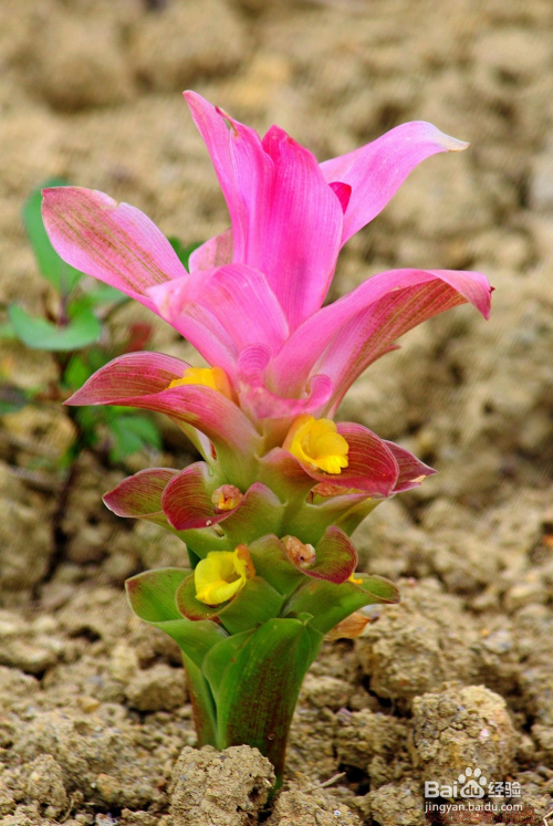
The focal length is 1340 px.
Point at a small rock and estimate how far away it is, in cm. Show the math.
Pixel: (462, 734)
Edges: (414, 732), (515, 736)
Span in the image = √((515 - 414)² + (736 - 732)²) = 101 px
True span ≈ 3.2 cm
Distance = focal length × true span / span in the image = 1340 × 3.2 / 101 = 42.5 cm
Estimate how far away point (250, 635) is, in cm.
38.9
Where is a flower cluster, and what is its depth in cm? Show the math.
Pixel: (259, 407)
Edges: (248, 739), (275, 131)
Span in the image = √((275 - 248)² + (739 - 131)²) = 609 px
True span ≈ 17.4 cm
Distance = focal length × true span / span in the image = 1340 × 17.4 / 609 = 38.3 cm
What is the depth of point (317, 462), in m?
0.366
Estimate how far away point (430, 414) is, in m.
0.617
